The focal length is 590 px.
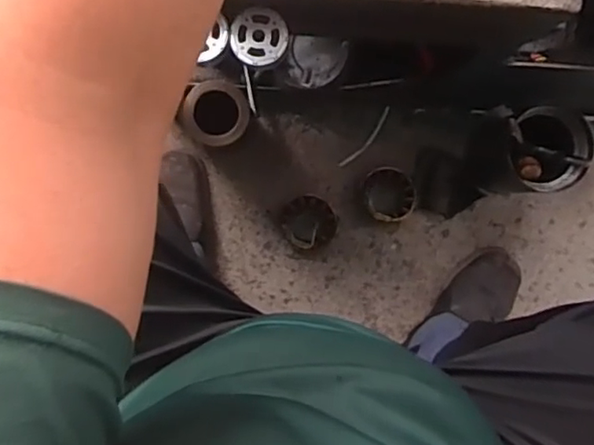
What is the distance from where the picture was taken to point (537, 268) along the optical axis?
0.948 metres

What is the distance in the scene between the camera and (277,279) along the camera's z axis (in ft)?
3.062

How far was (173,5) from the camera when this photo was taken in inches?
8.82

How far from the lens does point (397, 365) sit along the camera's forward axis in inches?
18.84

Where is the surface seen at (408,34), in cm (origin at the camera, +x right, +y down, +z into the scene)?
(16.5, -27.8, 85.9)

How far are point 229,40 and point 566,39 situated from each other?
0.395m

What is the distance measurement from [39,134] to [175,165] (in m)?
0.687

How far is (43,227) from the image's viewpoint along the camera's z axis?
0.206 meters

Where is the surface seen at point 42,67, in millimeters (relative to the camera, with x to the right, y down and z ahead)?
(-86, -53, 201)

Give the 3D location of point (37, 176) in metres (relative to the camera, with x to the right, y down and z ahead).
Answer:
(-0.090, -0.016, 0.205)

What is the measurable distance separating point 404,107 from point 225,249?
35.8 centimetres

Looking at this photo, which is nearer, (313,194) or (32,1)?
(32,1)

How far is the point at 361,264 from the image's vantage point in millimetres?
939

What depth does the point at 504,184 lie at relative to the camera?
0.939 m

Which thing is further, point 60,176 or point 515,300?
point 515,300

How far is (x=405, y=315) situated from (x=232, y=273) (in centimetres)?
28.5

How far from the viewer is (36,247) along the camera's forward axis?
0.204 meters

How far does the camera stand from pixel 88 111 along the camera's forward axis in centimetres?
21.4

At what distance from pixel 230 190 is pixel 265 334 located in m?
0.451

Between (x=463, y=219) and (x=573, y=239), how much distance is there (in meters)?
0.195

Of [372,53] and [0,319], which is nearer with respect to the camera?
[0,319]
